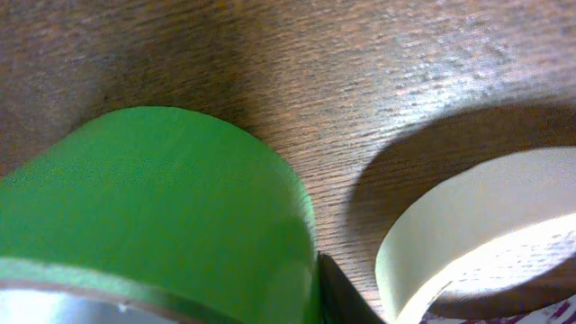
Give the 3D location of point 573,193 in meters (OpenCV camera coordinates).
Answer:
(0.066, 0.007, 0.067)

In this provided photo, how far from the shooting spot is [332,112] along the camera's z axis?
0.079 meters

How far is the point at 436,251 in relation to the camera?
0.251 feet

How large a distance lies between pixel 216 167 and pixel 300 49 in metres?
0.035

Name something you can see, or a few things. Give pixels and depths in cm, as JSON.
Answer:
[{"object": "green tape roll", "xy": [154, 198], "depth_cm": 5.4}]

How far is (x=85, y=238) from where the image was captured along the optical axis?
46 mm

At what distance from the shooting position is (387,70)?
73 millimetres

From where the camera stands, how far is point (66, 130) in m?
0.084

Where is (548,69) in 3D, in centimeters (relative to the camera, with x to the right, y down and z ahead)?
(6.5, -2.2, 7.1)

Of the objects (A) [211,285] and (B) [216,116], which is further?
(B) [216,116]

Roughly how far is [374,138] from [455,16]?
0.034m

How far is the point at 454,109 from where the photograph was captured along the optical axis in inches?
3.04

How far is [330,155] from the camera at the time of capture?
0.086m

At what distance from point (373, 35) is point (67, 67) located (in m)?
0.078

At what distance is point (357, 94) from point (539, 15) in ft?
0.140

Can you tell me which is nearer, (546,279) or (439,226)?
(439,226)

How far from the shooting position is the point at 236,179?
0.067 metres
